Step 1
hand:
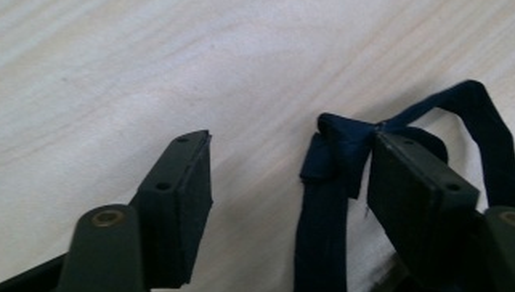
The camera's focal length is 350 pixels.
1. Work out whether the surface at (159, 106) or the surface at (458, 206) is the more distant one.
surface at (159, 106)
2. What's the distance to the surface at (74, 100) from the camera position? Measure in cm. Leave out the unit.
12.3
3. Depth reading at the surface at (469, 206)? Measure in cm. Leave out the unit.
7.0
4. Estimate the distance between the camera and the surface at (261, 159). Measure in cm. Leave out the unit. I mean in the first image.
12.0
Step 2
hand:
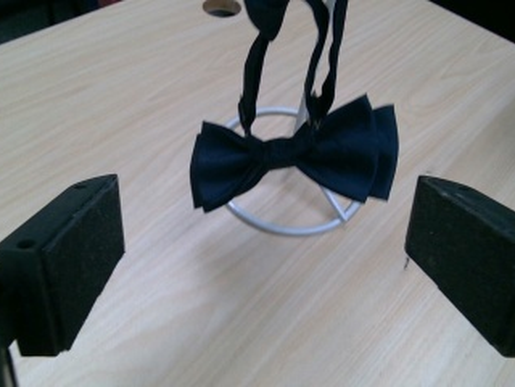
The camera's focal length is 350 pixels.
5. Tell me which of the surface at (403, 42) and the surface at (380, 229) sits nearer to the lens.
surface at (380, 229)
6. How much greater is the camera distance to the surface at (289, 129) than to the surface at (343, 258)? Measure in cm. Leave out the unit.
6.8
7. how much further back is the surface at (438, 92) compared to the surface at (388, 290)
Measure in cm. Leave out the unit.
13.5
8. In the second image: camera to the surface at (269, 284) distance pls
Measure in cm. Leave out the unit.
25.0
